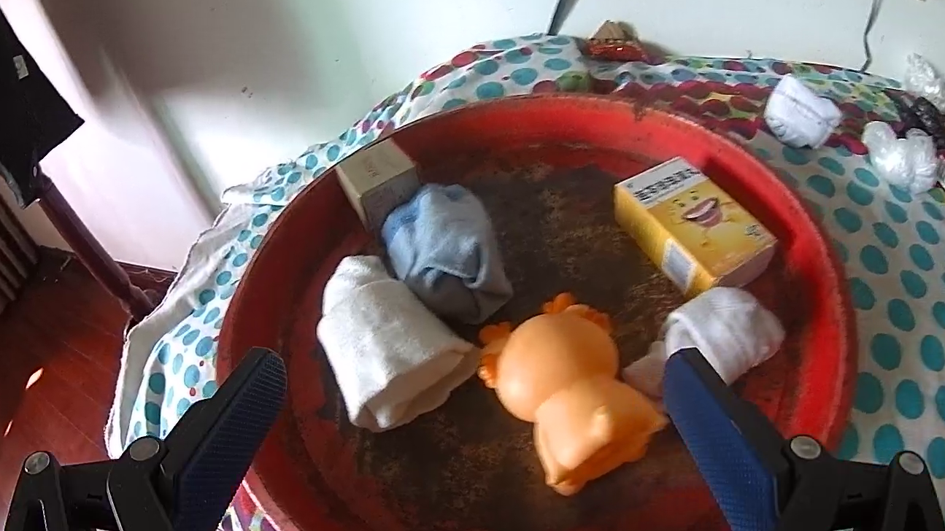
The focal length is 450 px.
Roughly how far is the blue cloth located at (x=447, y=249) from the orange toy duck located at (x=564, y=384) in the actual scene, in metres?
Roughly 0.081 metres in a straight line.
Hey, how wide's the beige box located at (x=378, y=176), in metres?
Best guess: 0.045 metres.
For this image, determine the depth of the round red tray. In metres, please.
Roughly 0.158 metres from the viewpoint.
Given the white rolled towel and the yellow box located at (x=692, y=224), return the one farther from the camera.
The yellow box is the farther one.
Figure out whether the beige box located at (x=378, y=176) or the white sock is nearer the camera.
That would be the white sock.
